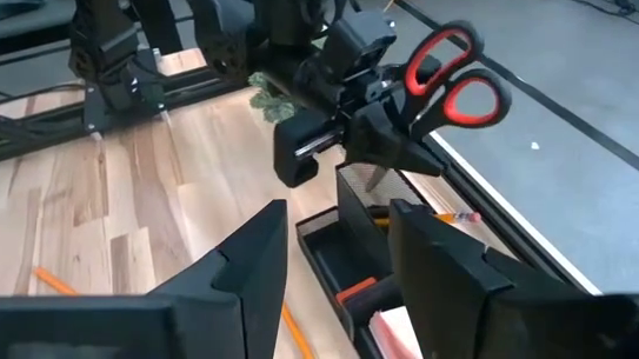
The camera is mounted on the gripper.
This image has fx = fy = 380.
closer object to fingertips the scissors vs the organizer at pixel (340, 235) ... the scissors
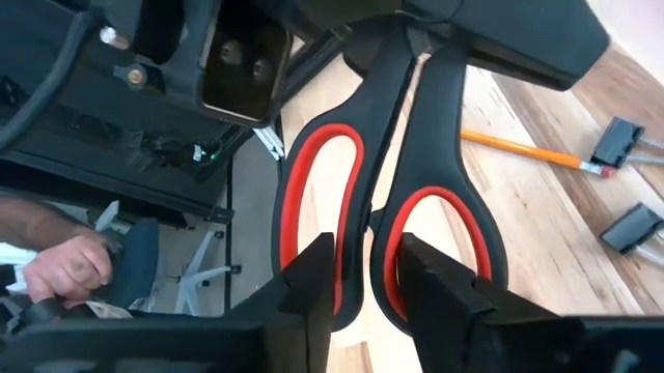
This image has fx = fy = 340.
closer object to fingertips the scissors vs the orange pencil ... the scissors
